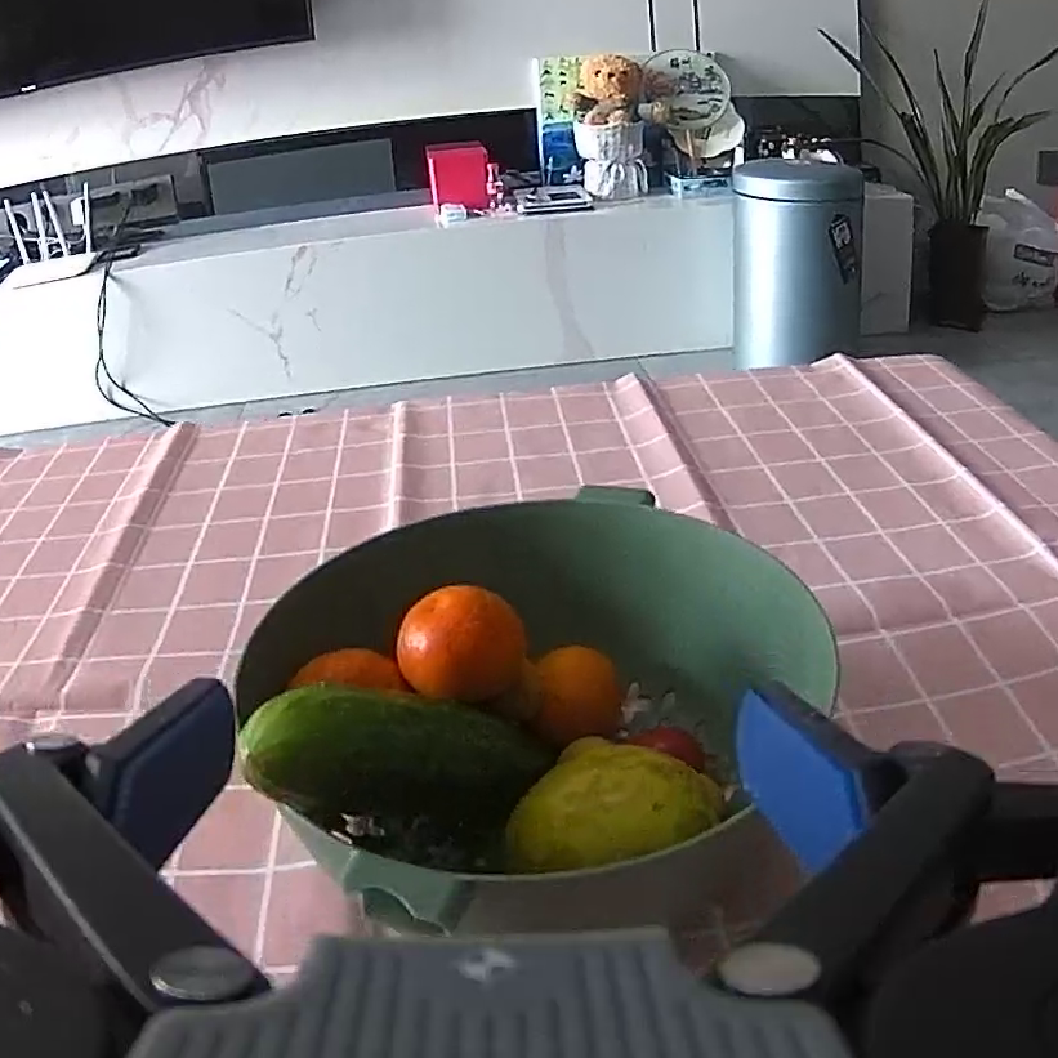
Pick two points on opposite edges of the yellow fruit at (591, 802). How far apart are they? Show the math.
Physical size ≈ 6.0 cm
Edges: (510, 819), (708, 779)
Apparent size = √((708 - 510)² + (819 - 779)²) = 202 px
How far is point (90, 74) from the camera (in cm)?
169.2
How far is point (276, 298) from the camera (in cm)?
178.0
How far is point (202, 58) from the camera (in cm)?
179.2
